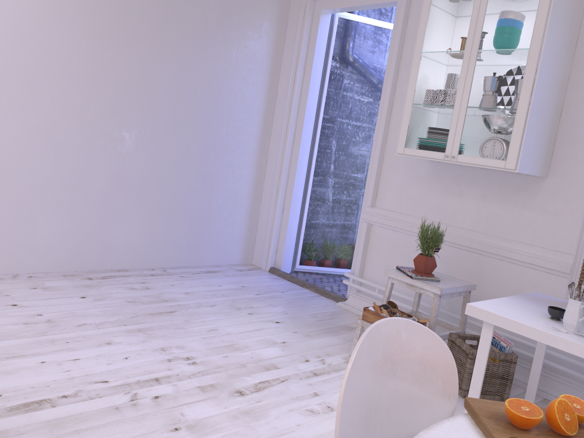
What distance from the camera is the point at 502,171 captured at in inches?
130

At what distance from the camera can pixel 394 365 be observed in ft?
4.01

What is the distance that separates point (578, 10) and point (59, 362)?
3.31 metres

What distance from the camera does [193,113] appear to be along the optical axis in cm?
441

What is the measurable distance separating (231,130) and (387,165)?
1494 millimetres

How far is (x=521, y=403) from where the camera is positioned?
3.93 feet

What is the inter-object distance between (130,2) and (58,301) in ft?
7.23

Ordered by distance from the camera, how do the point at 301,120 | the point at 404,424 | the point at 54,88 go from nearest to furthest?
1. the point at 404,424
2. the point at 54,88
3. the point at 301,120

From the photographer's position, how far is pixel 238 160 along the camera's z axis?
481cm

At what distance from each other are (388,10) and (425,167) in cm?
244

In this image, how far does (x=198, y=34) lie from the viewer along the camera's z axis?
429cm

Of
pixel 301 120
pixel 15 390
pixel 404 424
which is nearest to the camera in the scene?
pixel 404 424

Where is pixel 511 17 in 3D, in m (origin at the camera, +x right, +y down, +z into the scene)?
(1.20, -1.10, 2.88)

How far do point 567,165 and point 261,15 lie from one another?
2.88 meters

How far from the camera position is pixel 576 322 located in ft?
7.08

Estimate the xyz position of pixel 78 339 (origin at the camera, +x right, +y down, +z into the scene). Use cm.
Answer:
(-114, 65, 283)

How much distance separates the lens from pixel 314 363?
3009 mm

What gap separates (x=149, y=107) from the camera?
4146mm

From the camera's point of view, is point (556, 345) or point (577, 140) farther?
point (577, 140)

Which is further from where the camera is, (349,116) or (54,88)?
(349,116)

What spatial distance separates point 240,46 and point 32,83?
175cm

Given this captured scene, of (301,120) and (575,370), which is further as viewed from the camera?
(301,120)

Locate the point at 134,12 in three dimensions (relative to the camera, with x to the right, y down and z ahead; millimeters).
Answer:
(-1167, -1537, 3918)
